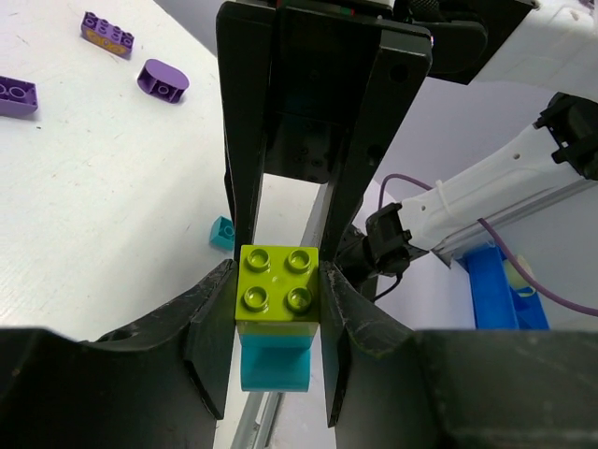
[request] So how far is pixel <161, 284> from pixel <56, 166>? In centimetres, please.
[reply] 16.5 cm
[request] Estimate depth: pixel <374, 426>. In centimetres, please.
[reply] 5.9 cm
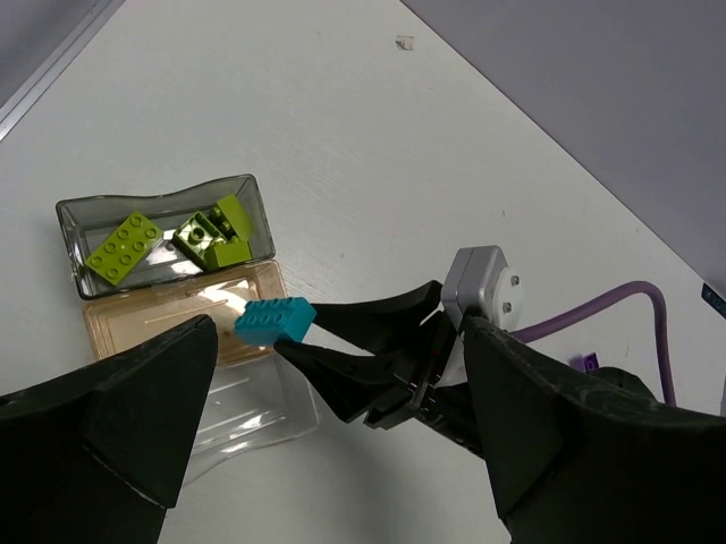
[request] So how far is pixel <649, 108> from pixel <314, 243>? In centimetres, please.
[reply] 47.1 cm
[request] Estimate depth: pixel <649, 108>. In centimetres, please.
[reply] 57.2 cm
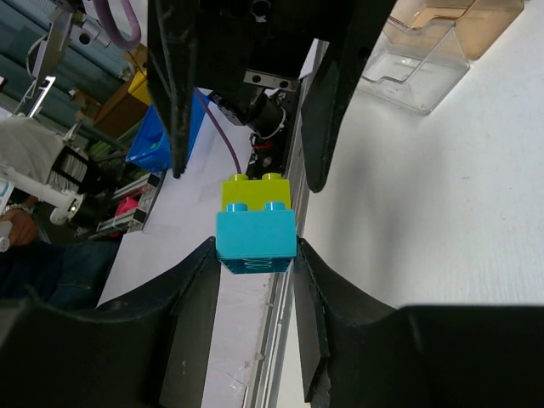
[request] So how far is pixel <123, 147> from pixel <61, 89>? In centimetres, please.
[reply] 264.2 cm
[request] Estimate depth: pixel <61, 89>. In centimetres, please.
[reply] 486.8 cm
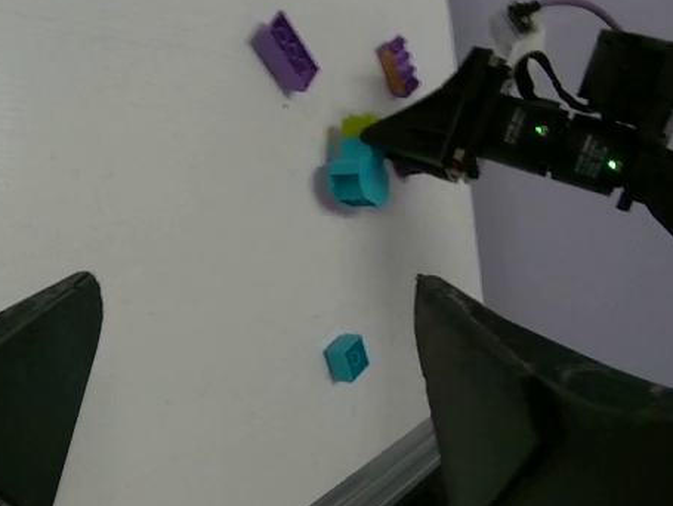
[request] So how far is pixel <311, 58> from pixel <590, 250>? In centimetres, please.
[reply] 47.7 cm
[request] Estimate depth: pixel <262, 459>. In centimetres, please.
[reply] 46.7 cm
